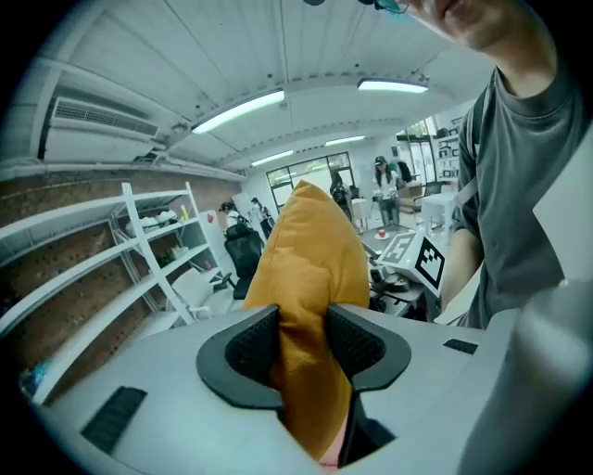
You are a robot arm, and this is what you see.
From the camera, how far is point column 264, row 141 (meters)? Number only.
3.101

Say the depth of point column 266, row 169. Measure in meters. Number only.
4.819

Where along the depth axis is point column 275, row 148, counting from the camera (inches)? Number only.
131.3

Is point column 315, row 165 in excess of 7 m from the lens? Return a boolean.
False

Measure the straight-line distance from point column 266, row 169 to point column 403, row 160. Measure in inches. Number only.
211.0

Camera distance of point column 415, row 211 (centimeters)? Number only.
259.3

